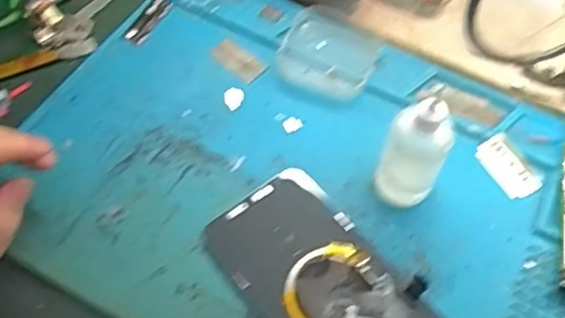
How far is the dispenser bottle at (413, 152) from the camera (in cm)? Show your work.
Edges: (438, 98), (389, 205)
True size ≈ 6.7 cm
Size in pixels = √((438 - 389)² + (205 - 98)²) = 118 px
Focal length ≈ 630 px
Depth = focal length · true size / size in pixels = 630 · 6.7 / 118 = 35.8 cm
